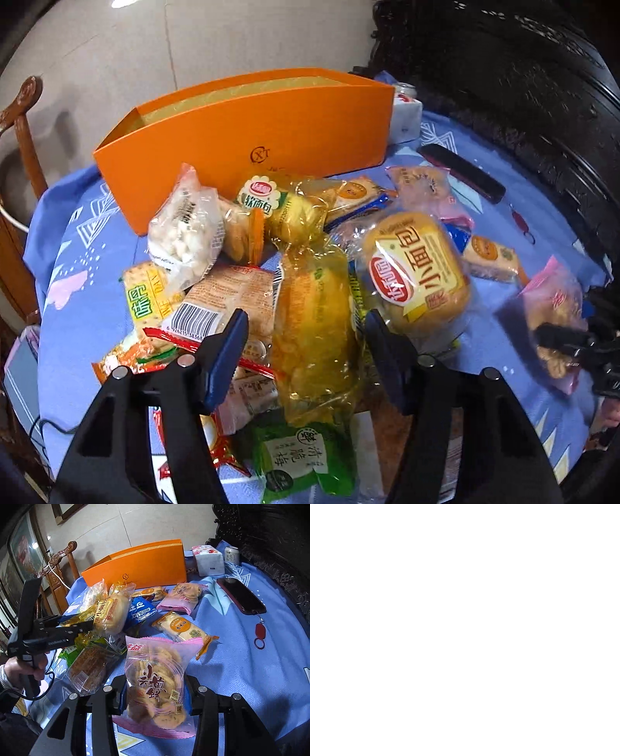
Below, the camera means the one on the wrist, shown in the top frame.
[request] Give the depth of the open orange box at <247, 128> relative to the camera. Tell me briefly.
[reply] About 0.197 meters from the camera.
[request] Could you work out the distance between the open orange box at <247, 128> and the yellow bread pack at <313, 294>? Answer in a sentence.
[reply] I get 0.174 meters.
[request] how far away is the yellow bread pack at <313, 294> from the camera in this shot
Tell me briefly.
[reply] Somewhere near 0.107 meters.
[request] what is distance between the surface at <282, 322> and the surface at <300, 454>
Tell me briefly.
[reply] Just about 0.071 meters.
